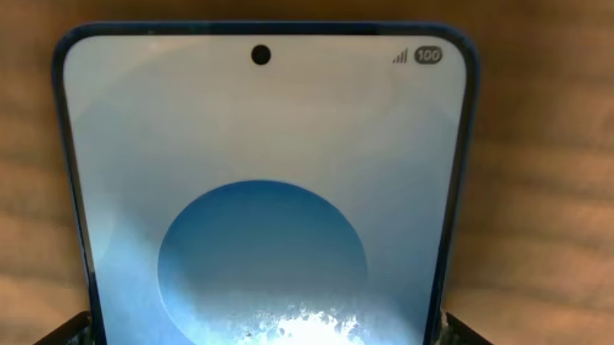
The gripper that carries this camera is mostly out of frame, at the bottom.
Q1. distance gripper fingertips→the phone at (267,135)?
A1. 52 mm

